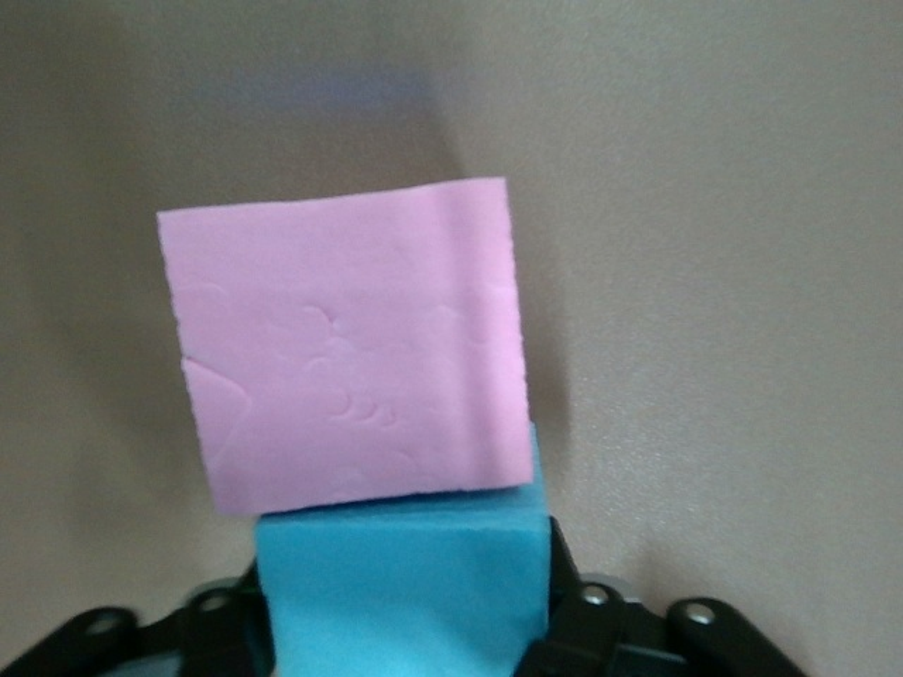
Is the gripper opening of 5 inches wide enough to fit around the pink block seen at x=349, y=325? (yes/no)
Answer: Yes.
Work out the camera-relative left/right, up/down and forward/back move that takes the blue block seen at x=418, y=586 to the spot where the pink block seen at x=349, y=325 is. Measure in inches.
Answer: Left 0.5 inches, up 2.0 inches and back 0.3 inches.
